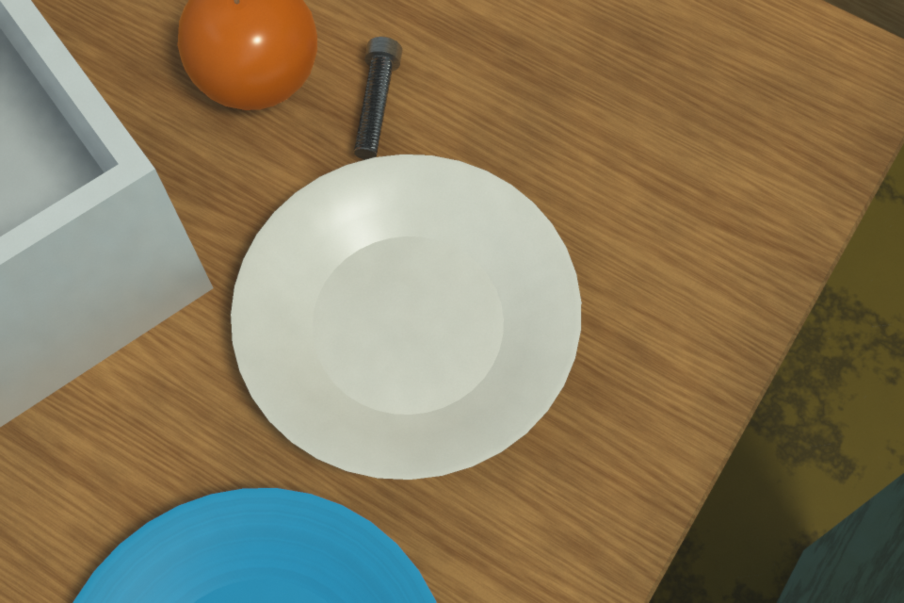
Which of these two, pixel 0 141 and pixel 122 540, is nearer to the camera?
pixel 122 540

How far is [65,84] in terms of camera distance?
1.639 ft

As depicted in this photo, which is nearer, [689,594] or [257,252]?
[257,252]

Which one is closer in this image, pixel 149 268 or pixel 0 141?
pixel 149 268

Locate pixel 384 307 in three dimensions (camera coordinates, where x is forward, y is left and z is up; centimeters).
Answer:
(58.5, 3.2, -0.3)

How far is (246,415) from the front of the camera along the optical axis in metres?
0.57

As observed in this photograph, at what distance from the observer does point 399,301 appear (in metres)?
0.59

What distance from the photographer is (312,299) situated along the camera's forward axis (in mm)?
586

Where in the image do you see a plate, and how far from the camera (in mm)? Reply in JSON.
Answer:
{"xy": [406, 317], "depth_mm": 583}

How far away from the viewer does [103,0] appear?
26.01 inches

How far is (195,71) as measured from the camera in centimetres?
59.4

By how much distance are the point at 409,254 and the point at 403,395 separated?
72 millimetres

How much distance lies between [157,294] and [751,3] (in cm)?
34.8

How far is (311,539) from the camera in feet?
1.75

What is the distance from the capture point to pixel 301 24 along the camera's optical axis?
0.59 metres

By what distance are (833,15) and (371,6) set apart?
24.7cm

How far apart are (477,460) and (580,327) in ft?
0.26

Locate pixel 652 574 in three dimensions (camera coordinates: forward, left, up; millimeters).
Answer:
(539, -88, -120)
